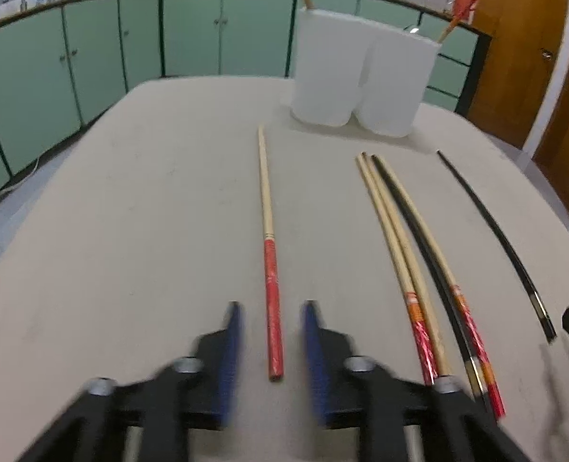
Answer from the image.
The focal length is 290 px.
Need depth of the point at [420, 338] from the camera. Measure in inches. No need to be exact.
About 5 inches from the camera.

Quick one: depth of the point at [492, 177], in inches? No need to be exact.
About 11 inches from the camera.

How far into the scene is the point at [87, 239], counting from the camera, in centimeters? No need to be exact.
About 16 centimeters from the camera.

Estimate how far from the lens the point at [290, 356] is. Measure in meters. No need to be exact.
It's roughly 0.13 meters from the lens.

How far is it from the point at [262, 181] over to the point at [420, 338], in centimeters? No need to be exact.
Around 15 centimeters, point to point.

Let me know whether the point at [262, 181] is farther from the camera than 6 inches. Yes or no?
Yes.

